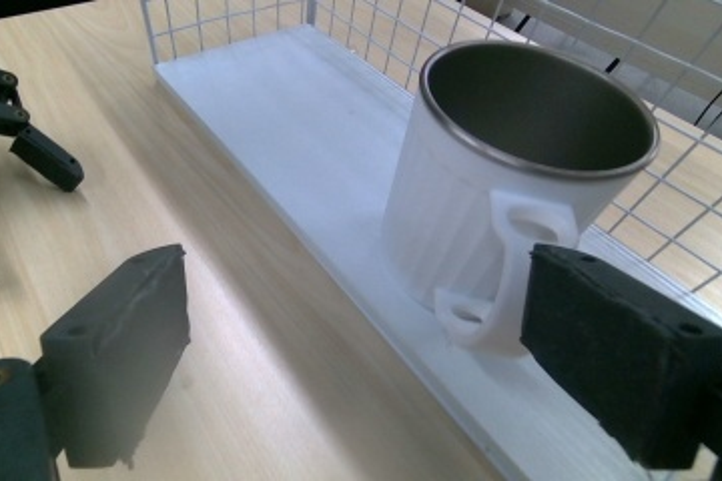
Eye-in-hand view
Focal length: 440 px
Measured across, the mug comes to 0.071 m.
